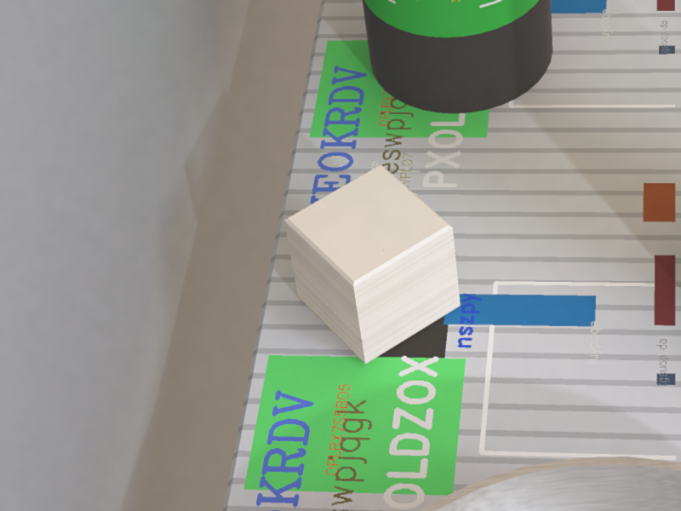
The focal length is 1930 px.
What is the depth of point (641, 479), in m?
0.589
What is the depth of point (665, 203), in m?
0.729
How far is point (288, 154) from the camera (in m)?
1.003
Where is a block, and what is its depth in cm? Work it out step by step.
Location: (374, 262)
Edge pixels: (332, 192), (417, 331)
Size in the image = sqrt((417 - 332)^2 + (331 - 192)^2) = 163 px
Real size ≈ 5.9 cm
Distance = focal length * real size / size in the image = 1930 * 5.9 / 163 = 69.9 cm
